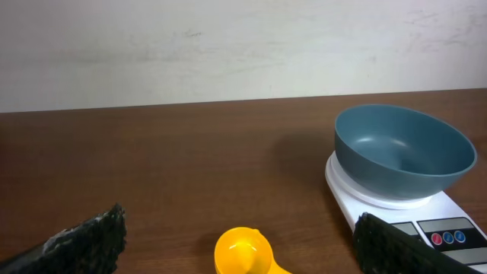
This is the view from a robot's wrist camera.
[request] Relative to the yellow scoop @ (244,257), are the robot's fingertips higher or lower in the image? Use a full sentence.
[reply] The robot's fingertips are higher in the image.
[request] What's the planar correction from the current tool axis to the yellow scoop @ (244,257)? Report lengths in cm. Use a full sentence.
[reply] The sideways and vertical offset from the gripper's axis to the yellow scoop @ (244,257) is 0.1 cm right and 18.2 cm down.
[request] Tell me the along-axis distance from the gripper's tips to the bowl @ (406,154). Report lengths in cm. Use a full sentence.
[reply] In the gripper's forward direction, the gap from the tips to the bowl @ (406,154) measures 26.6 cm.
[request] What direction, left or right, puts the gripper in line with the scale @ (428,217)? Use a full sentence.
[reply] To reach the scale @ (428,217), the hand has to go right.
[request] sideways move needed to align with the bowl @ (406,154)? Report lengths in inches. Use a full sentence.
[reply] The left/right displacement of the bowl @ (406,154) relative to the tool tip is 10.2 in right.
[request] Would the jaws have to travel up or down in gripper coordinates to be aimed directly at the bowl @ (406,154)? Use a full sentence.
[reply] In the gripper frame, pointing straight at the bowl @ (406,154) requires the gripper to move down.
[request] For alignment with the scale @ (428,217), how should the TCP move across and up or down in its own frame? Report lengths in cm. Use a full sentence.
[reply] In the gripper's own frame, pointing the fingers straight at the scale @ (428,217) calls for a shift of 24.0 cm right and 16.0 cm down.
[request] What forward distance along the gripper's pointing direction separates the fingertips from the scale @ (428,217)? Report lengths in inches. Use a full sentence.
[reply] Depth-wise, along the approach, the scale @ (428,217) lies in front of the fingers by 6.6 in.
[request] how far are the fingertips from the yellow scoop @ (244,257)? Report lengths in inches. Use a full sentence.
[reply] The distance from the fingertips to the yellow scoop @ (244,257) is 8.7 in.
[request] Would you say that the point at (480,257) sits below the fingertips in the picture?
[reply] Yes.
